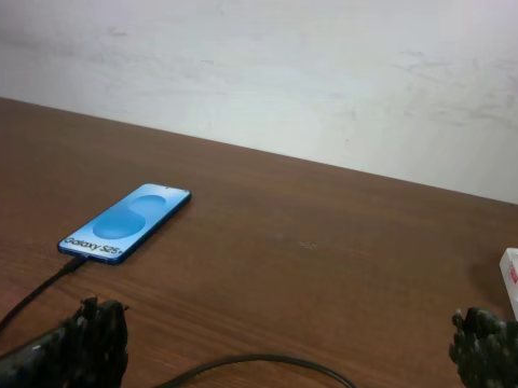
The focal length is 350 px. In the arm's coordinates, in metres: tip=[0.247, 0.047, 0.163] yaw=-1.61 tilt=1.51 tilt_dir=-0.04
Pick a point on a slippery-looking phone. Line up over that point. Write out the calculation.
Slippery-looking phone: pixel (104, 241)
Where the gripper would land: below the image
Offset right in the image ≈ -0.194 m
Offset up in the image ≈ 0.237 m
Image right, in the arm's axes = (cos(yaw), sin(yaw)) = (cos(-1.61), sin(-1.61)) = (-0.039, -0.999)
Image up, in the arm's axes = (-sin(yaw), cos(yaw)) = (0.999, -0.039)
Move = offset right * image right + offset up * image up = -0.194 * (-0.039, -0.999) + 0.237 * (0.999, -0.039) = (0.244, 0.185) m
Target = tip + move = (0.247, 0.047) + (0.244, 0.185) = (0.491, 0.232) m
Length of the move = sqrt(0.244^2 + 0.185^2) = 0.306 m
Lined up before the move (within 0.02 m)? 0.306 >= 0.02, so no
